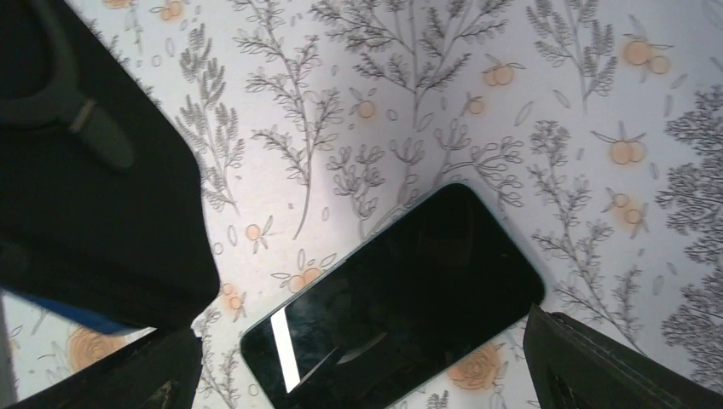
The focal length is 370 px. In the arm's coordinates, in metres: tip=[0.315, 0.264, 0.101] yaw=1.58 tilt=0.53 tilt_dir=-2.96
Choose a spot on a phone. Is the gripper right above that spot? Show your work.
Phone: pixel (437, 283)
Where the gripper would land: (391, 290)
Gap right in the image ≈ 0.022 m
Gap up in the image ≈ 0.004 m
Image right, in the arm's axes = (cos(yaw), sin(yaw)) = (cos(1.58), sin(1.58)) = (-0.009, 1.000)
Image up, in the arm's axes = (-sin(yaw), cos(yaw)) = (-1.000, -0.009)
Move = gap right * image right + gap up * image up = 0.022 * (-0.009, 1.000) + 0.004 * (-1.000, -0.009) = (-0.004, 0.022) m
Target = tip + move = (0.315, 0.264) + (-0.004, 0.022) = (0.311, 0.286) m
Distance to move = sqrt((-0.004)^2 + 0.022^2) = 0.022 m
Lined up (within 0.02 m)? 0.022 >= 0.02, so no
